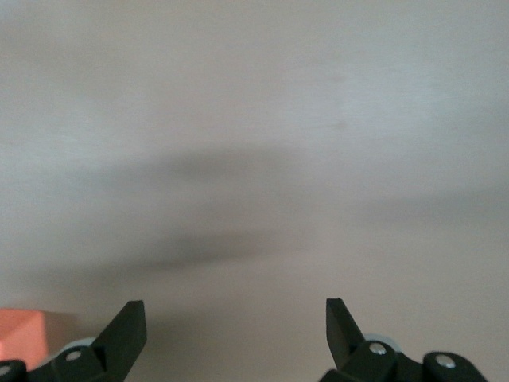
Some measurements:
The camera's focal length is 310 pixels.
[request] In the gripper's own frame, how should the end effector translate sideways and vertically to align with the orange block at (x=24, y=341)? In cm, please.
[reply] 27.1 cm to the left / 14.6 cm down.
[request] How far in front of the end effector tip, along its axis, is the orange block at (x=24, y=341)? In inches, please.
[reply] 7.7 in.
